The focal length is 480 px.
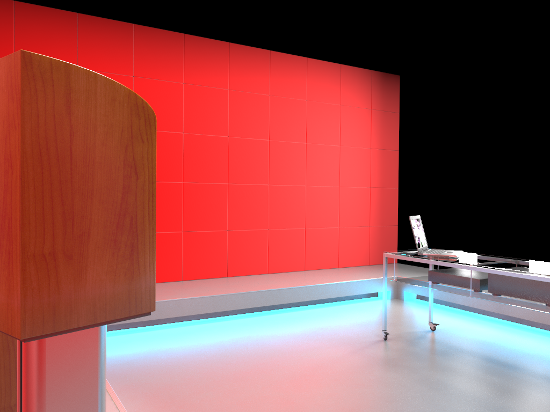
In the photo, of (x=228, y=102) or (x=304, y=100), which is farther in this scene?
(x=304, y=100)

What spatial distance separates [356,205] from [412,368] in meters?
3.09

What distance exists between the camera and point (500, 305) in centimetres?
420

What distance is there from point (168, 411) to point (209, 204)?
275 cm

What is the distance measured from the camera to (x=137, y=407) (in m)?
2.47

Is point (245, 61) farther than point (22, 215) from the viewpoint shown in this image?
Yes

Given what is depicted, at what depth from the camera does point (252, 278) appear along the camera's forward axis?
5014mm

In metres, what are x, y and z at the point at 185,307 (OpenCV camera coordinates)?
(-0.76, 0.85, 4.01)

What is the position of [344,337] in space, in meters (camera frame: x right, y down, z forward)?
(0.55, 1.04, 3.78)

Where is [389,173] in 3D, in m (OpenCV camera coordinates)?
(1.50, -0.43, 6.25)

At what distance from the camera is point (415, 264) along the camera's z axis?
6.09 m

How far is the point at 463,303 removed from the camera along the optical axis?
4.53 m

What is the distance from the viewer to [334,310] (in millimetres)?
4696

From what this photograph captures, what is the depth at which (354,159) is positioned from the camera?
5.95 metres

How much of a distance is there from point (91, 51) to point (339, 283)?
324cm

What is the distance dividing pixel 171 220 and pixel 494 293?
3.01 meters

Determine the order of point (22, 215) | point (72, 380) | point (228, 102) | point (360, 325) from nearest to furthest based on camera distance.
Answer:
point (22, 215), point (72, 380), point (360, 325), point (228, 102)

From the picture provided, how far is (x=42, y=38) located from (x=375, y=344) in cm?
378

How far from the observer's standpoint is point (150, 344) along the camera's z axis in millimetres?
3553

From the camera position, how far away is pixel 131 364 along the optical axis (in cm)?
312

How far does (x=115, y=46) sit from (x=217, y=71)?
3.43 ft

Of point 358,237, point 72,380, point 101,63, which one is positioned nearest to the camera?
point 72,380

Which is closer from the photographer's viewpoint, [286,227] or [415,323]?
[415,323]
